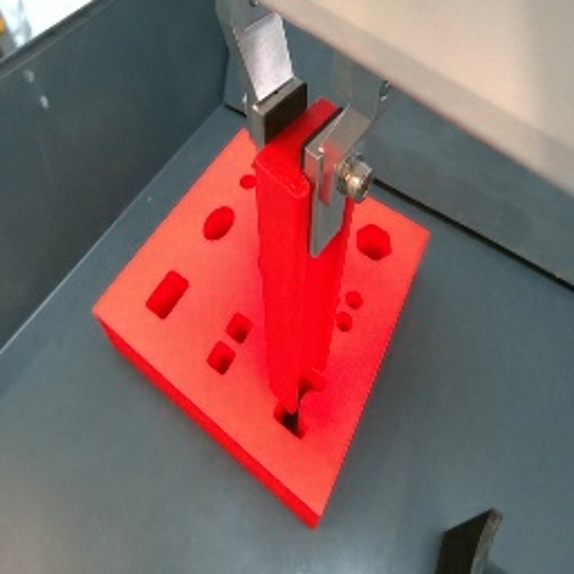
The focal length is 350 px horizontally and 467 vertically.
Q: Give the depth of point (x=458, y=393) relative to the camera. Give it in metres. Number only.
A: 0.321
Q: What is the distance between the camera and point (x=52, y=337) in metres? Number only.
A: 0.343
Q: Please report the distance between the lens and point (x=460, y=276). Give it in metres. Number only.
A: 0.380
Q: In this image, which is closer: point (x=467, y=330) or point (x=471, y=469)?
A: point (x=471, y=469)
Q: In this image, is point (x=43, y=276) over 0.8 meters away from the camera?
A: no
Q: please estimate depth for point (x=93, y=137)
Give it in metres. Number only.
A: 0.369
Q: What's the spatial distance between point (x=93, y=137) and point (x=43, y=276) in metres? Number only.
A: 0.121
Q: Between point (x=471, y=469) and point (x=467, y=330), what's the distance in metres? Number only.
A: 0.105
